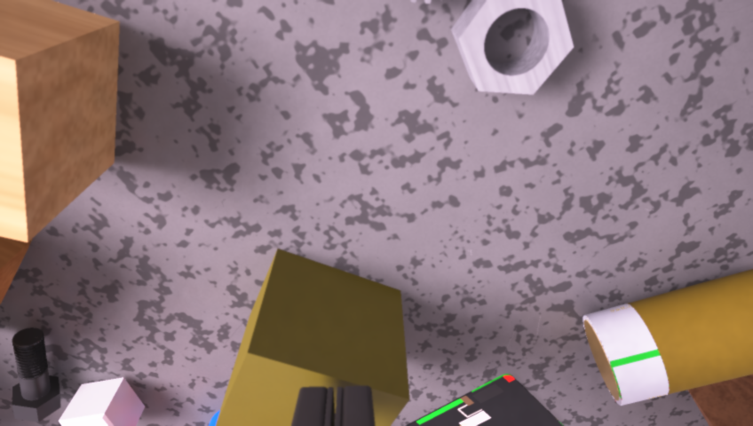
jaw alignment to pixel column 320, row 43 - Left 0 cm, then up 8 cm.
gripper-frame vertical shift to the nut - Up 8 cm.
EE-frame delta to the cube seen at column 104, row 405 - Left 10 cm, then down 5 cm, then forward 4 cm.
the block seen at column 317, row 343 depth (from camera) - 14 cm.
